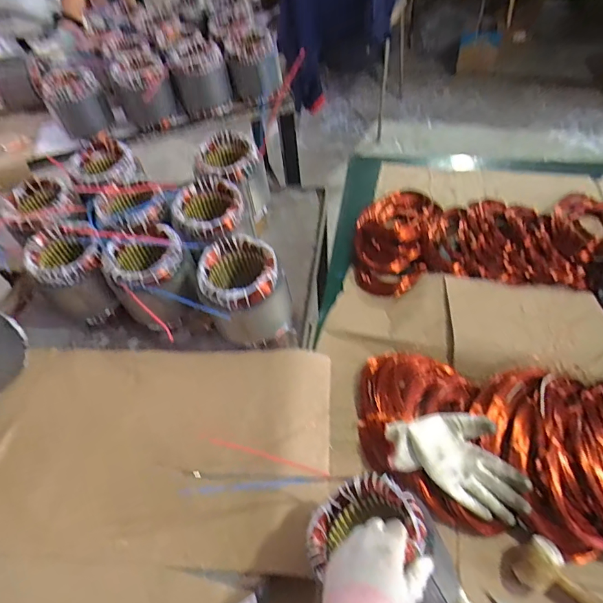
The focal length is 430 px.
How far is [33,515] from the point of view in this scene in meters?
0.677

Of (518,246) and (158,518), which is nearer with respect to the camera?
(158,518)

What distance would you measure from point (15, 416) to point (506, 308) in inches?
37.23

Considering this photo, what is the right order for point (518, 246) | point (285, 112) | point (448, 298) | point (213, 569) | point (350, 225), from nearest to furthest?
point (213, 569)
point (448, 298)
point (518, 246)
point (350, 225)
point (285, 112)

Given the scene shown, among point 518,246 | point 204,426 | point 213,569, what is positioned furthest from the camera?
point 518,246

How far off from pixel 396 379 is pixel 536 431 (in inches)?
9.26

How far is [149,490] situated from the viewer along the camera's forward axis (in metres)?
0.686

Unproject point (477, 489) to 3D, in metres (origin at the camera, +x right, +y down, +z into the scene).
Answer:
(0.267, 0.285, 0.656)

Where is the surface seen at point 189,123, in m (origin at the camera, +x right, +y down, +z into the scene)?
(-0.357, -0.566, 1.372)

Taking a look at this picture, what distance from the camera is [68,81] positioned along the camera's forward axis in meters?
1.230

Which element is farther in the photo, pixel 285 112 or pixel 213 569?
pixel 285 112

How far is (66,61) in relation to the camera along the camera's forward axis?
148.0cm

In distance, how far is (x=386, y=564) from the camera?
43.0 centimetres

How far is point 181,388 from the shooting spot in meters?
0.797

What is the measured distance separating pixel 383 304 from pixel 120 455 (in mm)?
592

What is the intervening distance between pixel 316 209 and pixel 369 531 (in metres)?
0.778

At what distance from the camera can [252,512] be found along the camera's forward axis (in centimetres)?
65.5

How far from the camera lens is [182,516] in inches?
25.92

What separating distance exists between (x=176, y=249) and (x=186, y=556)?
19.56 inches

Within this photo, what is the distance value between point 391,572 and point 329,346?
1.513ft

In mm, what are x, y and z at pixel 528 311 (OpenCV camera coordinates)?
(443, 20, 841)

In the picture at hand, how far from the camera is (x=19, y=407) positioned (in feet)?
2.605

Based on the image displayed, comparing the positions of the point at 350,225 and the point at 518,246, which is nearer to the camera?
the point at 518,246
